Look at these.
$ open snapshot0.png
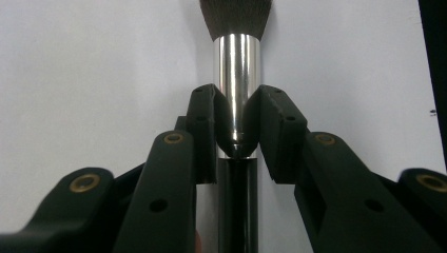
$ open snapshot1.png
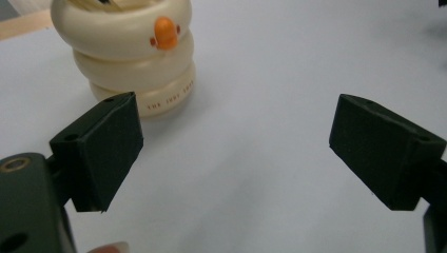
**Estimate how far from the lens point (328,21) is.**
Around 35.8 cm

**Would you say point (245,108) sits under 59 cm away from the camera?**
Yes

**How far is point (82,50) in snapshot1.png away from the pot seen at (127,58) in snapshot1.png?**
Around 3.0 cm

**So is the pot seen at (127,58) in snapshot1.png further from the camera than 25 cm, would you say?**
No

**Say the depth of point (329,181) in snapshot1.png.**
Around 19.1 cm

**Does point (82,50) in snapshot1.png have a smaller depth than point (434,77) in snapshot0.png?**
No

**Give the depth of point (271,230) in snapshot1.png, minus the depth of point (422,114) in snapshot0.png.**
5.1 cm

